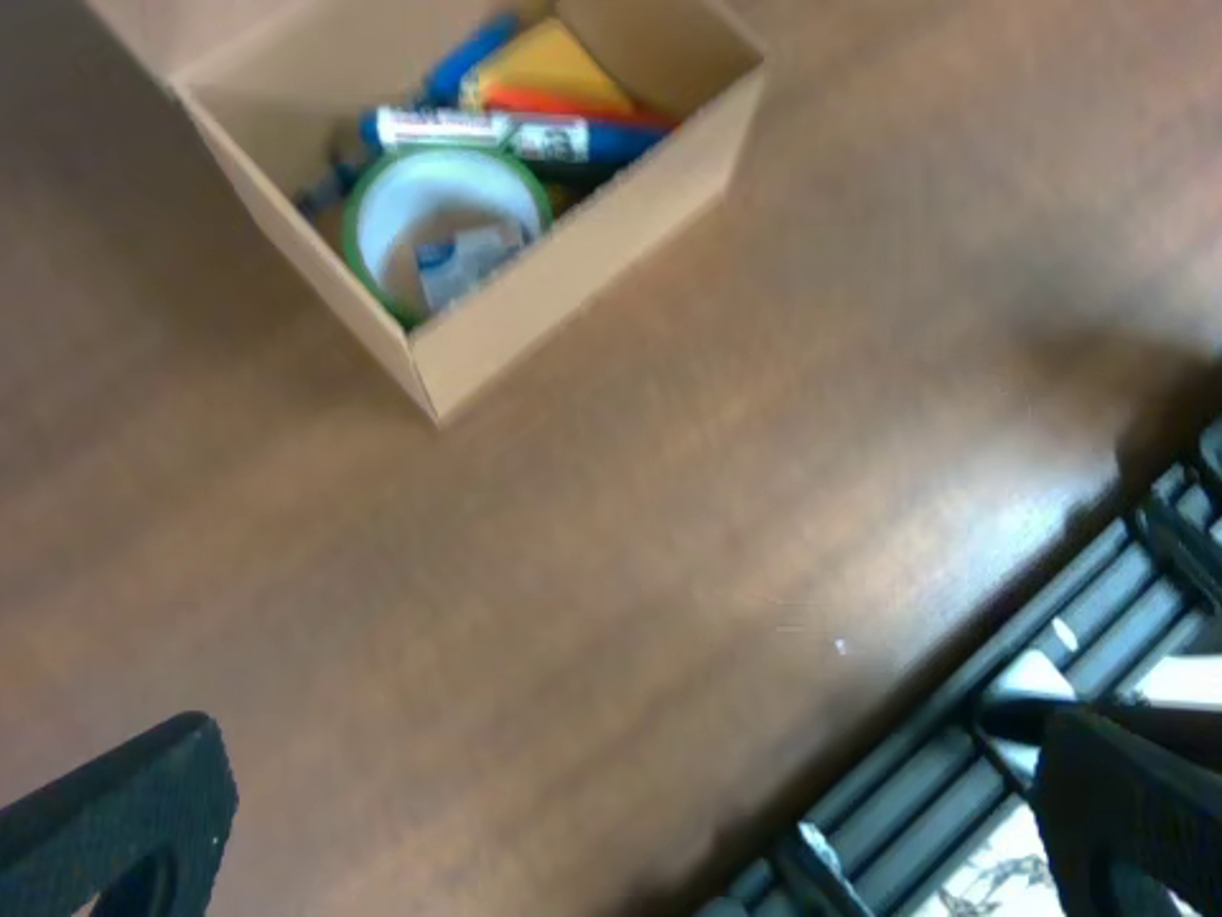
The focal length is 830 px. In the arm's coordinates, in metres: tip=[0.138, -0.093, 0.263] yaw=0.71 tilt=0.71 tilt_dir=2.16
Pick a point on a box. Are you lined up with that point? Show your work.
Box: pixel (276, 67)
Where the gripper would land, going straight down: (573, 693)
Offset right in the image ~ -0.127 m
Offset up in the image ~ 0.241 m
Image right, in the arm's axes = (cos(yaw), sin(yaw)) = (cos(0.71), sin(0.71)) = (0.758, 0.652)
Image up, in the arm's axes = (-sin(yaw), cos(yaw)) = (-0.652, 0.758)
Move = offset right * image right + offset up * image up = -0.127 * (0.758, 0.652) + 0.241 * (-0.652, 0.758) = (-0.253, 0.100) m
Target = tip + move = (0.138, -0.093) + (-0.253, 0.100) = (-0.115, 0.007) m
Distance to move = sqrt((-0.253)**2 + 0.100**2) = 0.272 m
Lined up (within 0.02 m)? 0.272 >= 0.02, so no
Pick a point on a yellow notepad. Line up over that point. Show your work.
Yellow notepad: pixel (548, 64)
Where the gripper would land, going straight down: (573, 693)
Offset right in the image ~ -0.022 m
Offset up in the image ~ 0.306 m
Image right, in the arm's axes = (cos(yaw), sin(yaw)) = (cos(0.71), sin(0.71)) = (0.758, 0.652)
Image up, in the arm's axes = (-sin(yaw), cos(yaw)) = (-0.652, 0.758)
Move = offset right * image right + offset up * image up = -0.022 * (0.758, 0.652) + 0.306 * (-0.652, 0.758) = (-0.216, 0.218) m
Target = tip + move = (0.138, -0.093) + (-0.216, 0.218) = (-0.078, 0.125) m
Distance to move = sqrt((-0.216)**2 + 0.218**2) = 0.307 m
Lined up before the move (within 0.02 m)? 0.307 >= 0.02, so no
